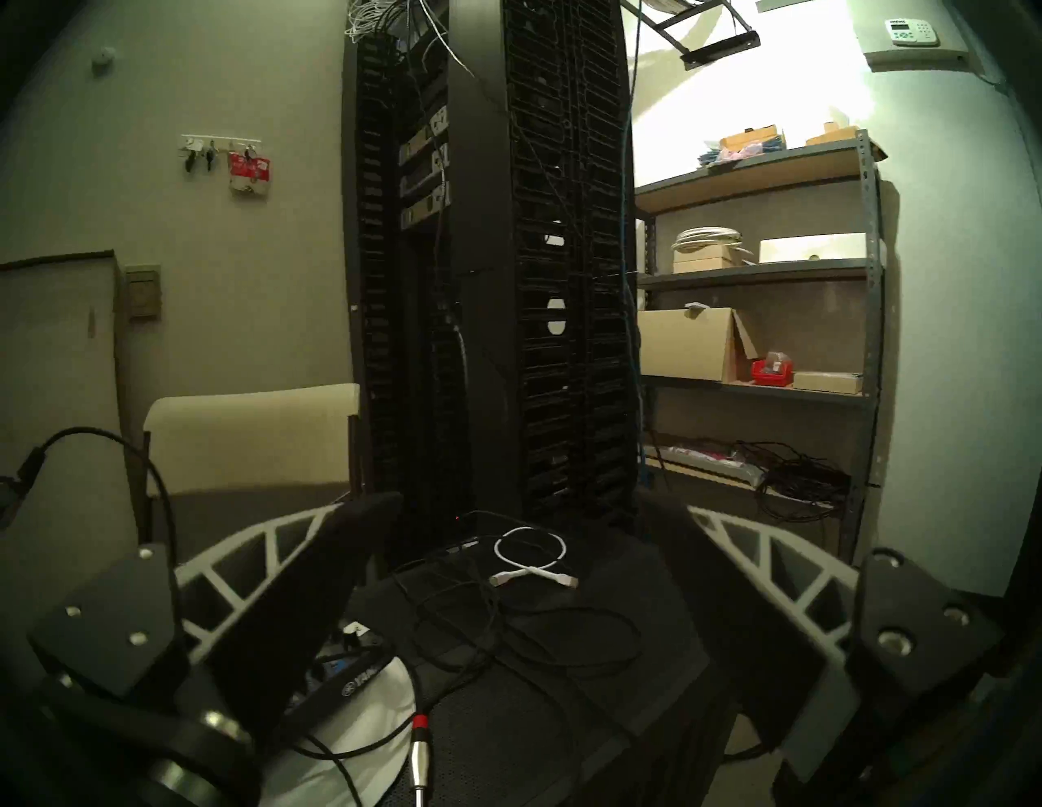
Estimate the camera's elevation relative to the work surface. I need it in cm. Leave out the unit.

30

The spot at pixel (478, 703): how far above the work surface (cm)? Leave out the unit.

0

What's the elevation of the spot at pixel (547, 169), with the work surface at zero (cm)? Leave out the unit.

54

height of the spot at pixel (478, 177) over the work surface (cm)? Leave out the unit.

53

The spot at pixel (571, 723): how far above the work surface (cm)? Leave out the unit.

0

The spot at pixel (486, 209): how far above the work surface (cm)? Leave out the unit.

48

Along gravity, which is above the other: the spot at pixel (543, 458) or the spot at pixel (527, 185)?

spot at pixel (527, 185)

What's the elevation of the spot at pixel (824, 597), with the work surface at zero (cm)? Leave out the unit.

25

